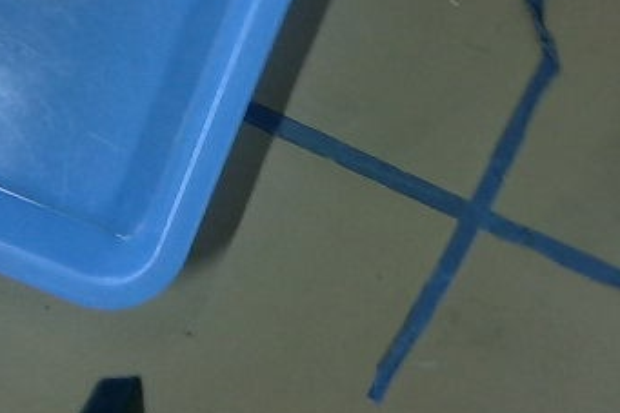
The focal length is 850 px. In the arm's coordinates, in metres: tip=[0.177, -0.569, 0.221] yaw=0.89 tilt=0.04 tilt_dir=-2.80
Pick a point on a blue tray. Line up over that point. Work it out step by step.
Blue tray: at (30, 110)
Spot straight below the gripper: (379, 171)
Gap right in the image ≈ -0.158 m
Gap up in the image ≈ 0.032 m
Image right, in the arm's axes = (cos(yaw), sin(yaw)) = (cos(0.89), sin(0.89)) = (0.629, 0.777)
Image up, in the arm's axes = (-sin(yaw), cos(yaw)) = (-0.777, 0.629)
Move = gap right * image right + gap up * image up = -0.158 * (0.629, 0.777) + 0.032 * (-0.777, 0.629) = (-0.124, -0.103) m
Target = tip + move = (0.177, -0.569) + (-0.124, -0.103) = (0.053, -0.672) m
Length of the move = sqrt((-0.124)^2 + (-0.103)^2) = 0.161 m
Lined up to begin with (within 0.02 m)? 0.161 >= 0.02, so no
